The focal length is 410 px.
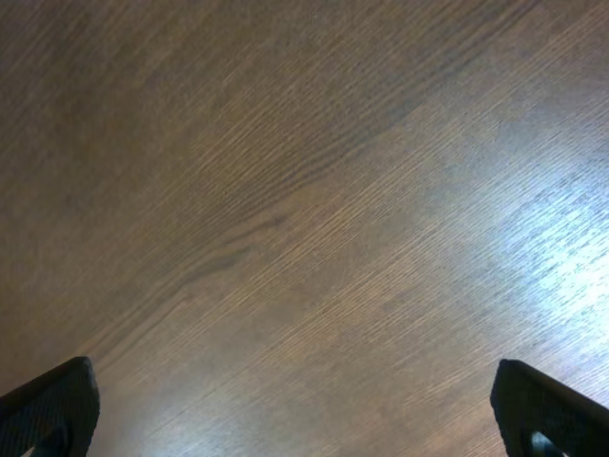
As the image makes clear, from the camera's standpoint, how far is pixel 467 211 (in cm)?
28.8

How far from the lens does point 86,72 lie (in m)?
0.274

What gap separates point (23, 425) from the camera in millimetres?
69

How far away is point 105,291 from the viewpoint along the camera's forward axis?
1.049 feet

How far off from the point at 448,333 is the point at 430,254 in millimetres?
66

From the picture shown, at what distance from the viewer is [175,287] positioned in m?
0.316

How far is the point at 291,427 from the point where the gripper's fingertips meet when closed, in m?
0.286

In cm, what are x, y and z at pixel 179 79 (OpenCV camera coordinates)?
(-8.3, -9.9, 27.2)

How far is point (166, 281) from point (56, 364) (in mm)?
131

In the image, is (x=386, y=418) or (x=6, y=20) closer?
(x=6, y=20)

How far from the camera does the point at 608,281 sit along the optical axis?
0.297 m

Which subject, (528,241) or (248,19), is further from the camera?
(528,241)

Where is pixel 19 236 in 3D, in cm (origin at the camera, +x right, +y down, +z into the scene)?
(-21.9, 0.6, 31.0)

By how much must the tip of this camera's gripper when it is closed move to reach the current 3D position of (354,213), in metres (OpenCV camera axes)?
(0.037, -0.045, 0.198)

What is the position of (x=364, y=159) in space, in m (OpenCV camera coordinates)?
(0.041, -0.047, 0.281)

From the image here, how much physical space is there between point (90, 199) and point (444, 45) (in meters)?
0.266

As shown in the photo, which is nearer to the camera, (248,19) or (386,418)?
(248,19)

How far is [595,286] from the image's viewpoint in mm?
299

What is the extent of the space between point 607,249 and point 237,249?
263 mm

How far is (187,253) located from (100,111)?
0.380 ft

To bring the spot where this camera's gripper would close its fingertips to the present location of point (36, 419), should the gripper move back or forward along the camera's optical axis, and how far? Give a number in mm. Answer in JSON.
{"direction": "back", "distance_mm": 23}

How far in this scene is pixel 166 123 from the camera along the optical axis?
28.1 centimetres

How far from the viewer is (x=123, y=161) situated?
0.290 meters

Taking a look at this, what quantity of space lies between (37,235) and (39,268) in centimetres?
2.7

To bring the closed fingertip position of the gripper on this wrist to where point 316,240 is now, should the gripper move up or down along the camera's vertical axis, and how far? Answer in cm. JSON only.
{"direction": "up", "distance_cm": 2.6}
